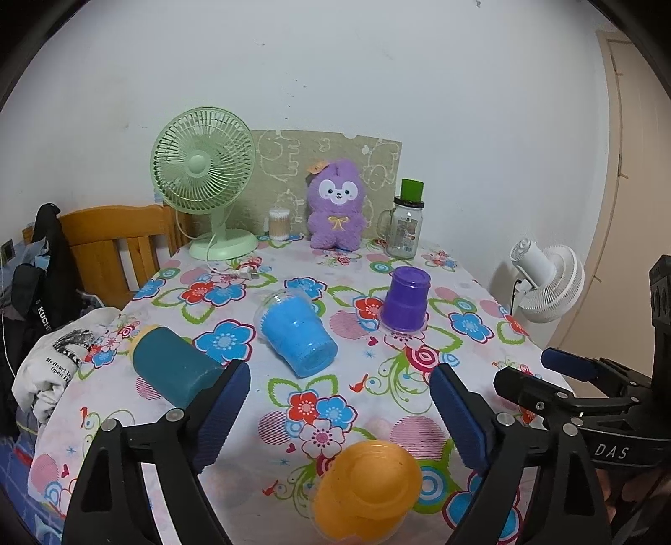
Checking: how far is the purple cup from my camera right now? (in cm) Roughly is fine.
34 centimeters

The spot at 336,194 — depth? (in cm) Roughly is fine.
57 centimeters

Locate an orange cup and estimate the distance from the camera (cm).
367,494, 10 centimeters

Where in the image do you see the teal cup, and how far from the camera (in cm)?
174,364, 20 centimeters

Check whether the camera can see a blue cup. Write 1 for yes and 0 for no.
1

